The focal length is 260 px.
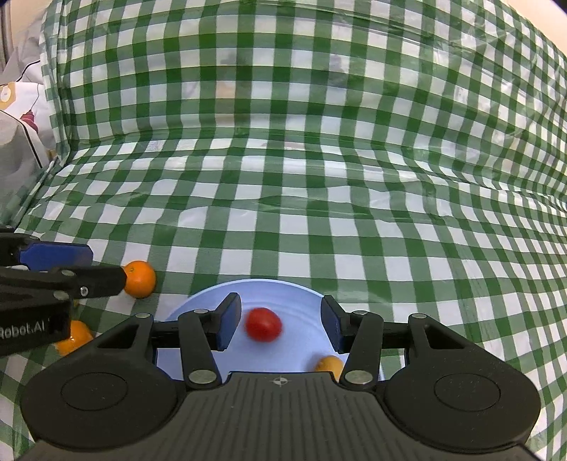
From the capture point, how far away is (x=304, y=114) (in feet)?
1.38

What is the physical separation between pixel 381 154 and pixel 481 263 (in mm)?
254

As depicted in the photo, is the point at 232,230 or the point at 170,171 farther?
the point at 170,171

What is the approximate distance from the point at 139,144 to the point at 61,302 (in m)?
0.43

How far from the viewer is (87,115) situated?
379mm

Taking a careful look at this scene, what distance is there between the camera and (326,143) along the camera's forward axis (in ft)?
1.46

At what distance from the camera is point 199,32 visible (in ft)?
1.03

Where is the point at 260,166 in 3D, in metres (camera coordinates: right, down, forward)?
(-0.030, -0.107, 0.386)

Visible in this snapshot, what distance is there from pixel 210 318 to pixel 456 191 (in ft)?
1.47

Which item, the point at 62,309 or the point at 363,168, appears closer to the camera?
the point at 62,309

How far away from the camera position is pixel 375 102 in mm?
398

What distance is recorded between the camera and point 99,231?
290 millimetres

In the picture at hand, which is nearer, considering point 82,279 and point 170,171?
point 82,279

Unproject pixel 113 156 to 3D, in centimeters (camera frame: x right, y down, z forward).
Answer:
(-30.8, -14.9, 40.2)

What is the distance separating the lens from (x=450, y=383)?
4.7 cm

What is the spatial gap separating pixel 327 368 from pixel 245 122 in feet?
1.32

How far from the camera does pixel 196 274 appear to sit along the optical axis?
27.0cm
